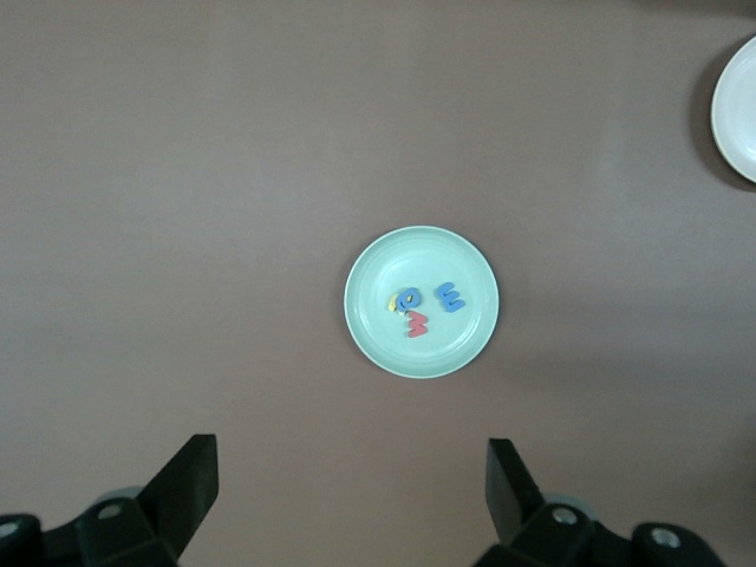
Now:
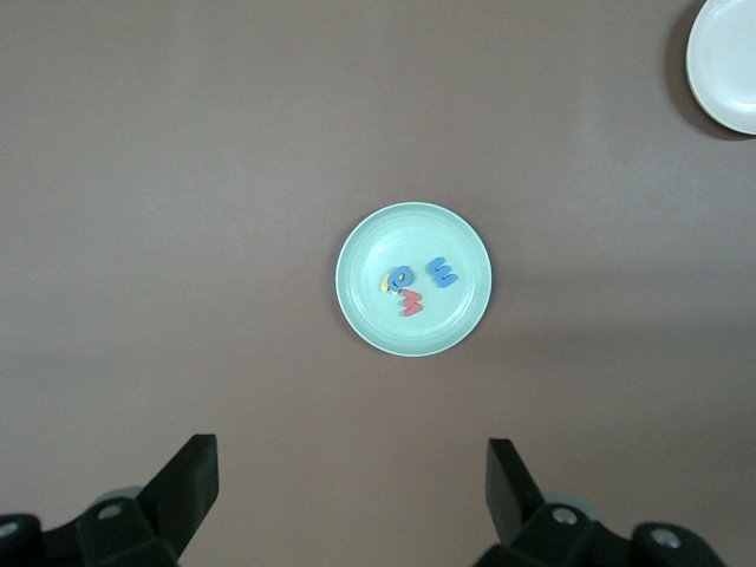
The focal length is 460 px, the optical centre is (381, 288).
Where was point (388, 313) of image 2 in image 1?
[393, 333]
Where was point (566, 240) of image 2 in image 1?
[576, 276]
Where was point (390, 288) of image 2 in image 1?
[397, 309]
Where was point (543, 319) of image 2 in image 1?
[547, 352]
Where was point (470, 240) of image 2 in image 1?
[481, 268]
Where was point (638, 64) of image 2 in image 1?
[662, 108]
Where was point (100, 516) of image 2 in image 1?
on the gripper
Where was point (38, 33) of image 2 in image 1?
[84, 36]
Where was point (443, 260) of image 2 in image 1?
[452, 285]
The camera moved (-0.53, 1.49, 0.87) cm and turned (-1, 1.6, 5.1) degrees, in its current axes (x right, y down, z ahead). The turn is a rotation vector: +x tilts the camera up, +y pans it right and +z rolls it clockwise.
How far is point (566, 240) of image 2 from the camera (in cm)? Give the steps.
Match in image 1: (576, 276)
Lens distortion: small
Without the rotation = (576, 276) rotated by (1, -1.6, -5.1) degrees = (559, 252)
Parallax in y = 252 - 240 = 12 px
Pixels from centre = 252 - 288 = -36 px
Depth = (focal length * move down - pixels from centre * move ahead) / parallax = (460 * 1.49 - (-36) * 0.87) / 12 = (685.4 - (-31.32)) / 12 = 716.72 / 12 = 59.7 cm
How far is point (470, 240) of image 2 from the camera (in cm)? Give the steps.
Match in image 1: (481, 268)
Lens distortion: small
Without the rotation = (481, 268) rotated by (1, -1.6, -5.1) degrees = (465, 252)
Parallax in y = 252 - 240 = 12 px
Pixels from centre = 252 - 288 = -36 px
Depth = (focal length * move down - pixels from centre * move ahead) / parallax = (460 * 1.49 - (-36) * 0.87) / 12 = (685.4 - (-31.32)) / 12 = 716.72 / 12 = 59.7 cm
